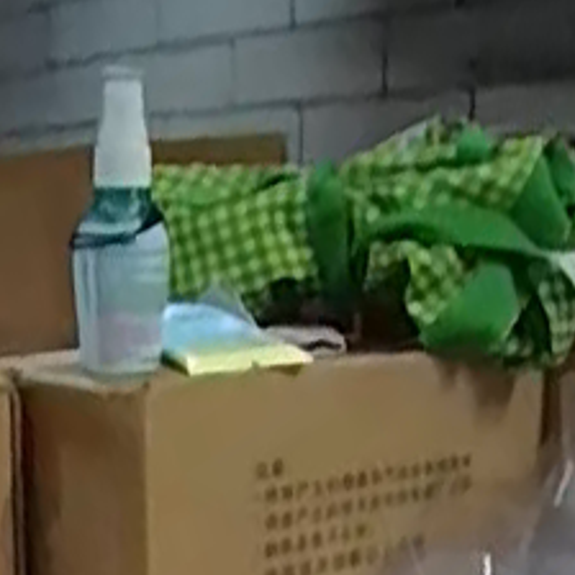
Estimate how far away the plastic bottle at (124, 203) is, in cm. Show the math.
Edges: (120, 67), (120, 376)
True span ≈ 12.5 cm
Apparent span = 376 - 67 = 309 px
Focal length ≈ 1460 px
Distance from the camera = focal length · true span / apparent span = 1460 · 12.5 / 309 = 59.1 cm
